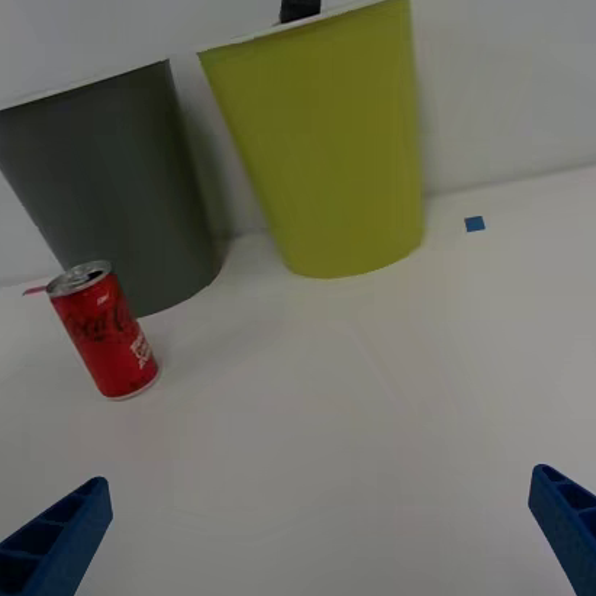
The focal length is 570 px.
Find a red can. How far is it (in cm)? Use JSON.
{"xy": [92, 308], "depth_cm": 42.6}
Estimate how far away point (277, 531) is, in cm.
31.6
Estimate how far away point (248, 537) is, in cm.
31.8
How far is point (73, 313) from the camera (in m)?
0.425
